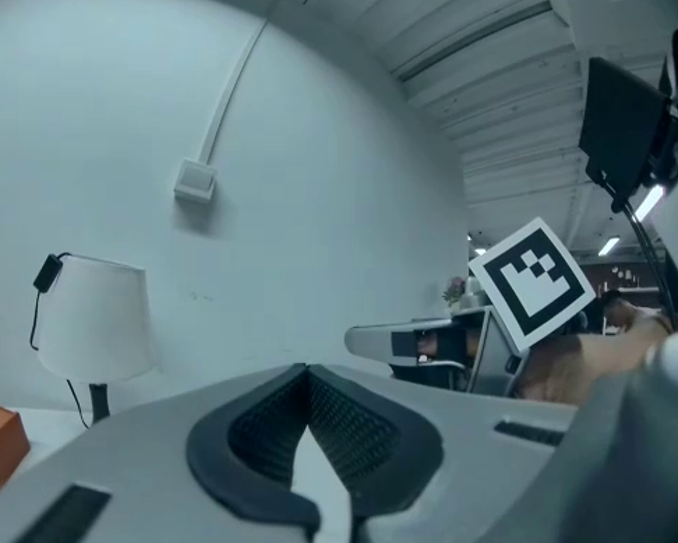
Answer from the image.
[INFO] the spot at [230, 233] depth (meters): 0.487
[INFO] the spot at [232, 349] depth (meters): 0.483
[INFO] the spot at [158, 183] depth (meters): 0.362
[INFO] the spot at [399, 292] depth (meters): 0.978
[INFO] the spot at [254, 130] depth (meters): 0.521
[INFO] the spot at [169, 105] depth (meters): 0.353
